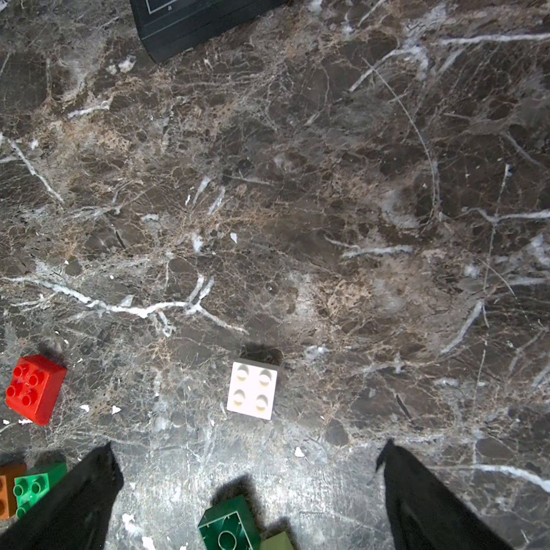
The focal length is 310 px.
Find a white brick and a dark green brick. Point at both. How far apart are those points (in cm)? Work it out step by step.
White brick: pixel (253, 390), depth ≈ 21.5 cm
Dark green brick: pixel (228, 524), depth ≈ 21.5 cm
Offset in the image plane ≈ 8.9 cm
Depth offset = 21.5 − 21.5 = 0.0 cm
Total distance = √(offset in the image plane² + depth offset²) = √(8.9² + 0.0²) = 8.9 cm
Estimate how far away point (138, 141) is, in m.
0.27
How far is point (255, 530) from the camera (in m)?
0.22
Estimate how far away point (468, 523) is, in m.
0.06
